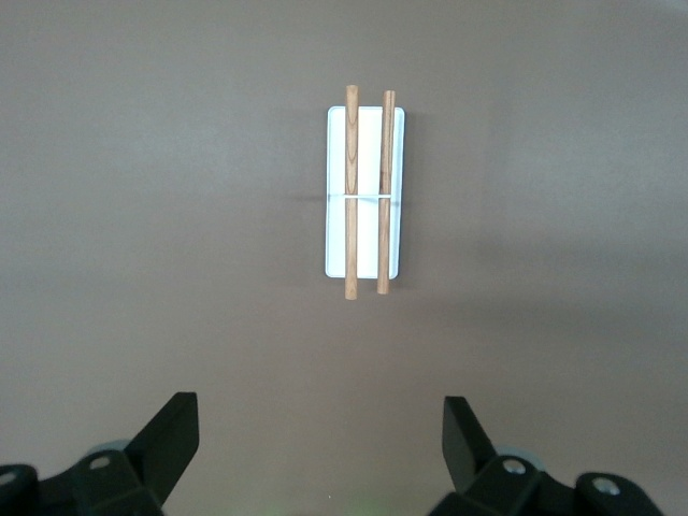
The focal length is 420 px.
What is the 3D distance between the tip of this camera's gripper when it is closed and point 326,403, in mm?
512

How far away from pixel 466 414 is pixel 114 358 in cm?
66.2

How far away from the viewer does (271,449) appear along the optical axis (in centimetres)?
66.6

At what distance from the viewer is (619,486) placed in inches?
3.86

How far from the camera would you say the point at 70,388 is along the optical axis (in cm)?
66.0

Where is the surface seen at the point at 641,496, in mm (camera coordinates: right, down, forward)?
(69, 55, 97)

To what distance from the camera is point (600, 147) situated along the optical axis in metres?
0.57

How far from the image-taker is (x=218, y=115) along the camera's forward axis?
585mm

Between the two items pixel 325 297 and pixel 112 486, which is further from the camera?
pixel 325 297

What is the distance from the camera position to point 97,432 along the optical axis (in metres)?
0.67

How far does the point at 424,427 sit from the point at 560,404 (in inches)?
8.35

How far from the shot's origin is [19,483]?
95 millimetres

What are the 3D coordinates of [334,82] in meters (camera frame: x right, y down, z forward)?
(-0.017, -0.249, 0.573)

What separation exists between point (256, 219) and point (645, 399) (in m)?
0.65

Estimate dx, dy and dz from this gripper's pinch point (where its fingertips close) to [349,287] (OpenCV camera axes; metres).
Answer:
(0.013, -0.032, 0.336)

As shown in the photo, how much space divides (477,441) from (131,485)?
0.09m

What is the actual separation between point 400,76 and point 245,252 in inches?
13.02

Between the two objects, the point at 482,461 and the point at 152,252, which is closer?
the point at 482,461

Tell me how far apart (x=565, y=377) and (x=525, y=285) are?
16.0 cm

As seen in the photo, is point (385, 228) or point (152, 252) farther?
point (152, 252)

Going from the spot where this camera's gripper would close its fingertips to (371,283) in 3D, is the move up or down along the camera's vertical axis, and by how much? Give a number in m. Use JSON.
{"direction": "up", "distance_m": 0.032}

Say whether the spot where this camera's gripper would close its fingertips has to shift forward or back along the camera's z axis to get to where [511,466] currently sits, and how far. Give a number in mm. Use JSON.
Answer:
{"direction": "back", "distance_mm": 60}

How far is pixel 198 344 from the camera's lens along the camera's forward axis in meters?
0.64

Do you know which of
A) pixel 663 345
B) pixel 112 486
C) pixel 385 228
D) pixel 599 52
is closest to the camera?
pixel 112 486

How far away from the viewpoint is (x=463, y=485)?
0.13 m

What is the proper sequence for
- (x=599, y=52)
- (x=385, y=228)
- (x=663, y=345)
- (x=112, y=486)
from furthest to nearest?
(x=663, y=345)
(x=599, y=52)
(x=385, y=228)
(x=112, y=486)

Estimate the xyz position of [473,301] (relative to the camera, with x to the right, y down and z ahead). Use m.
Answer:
(0.187, 0.058, 0.617)
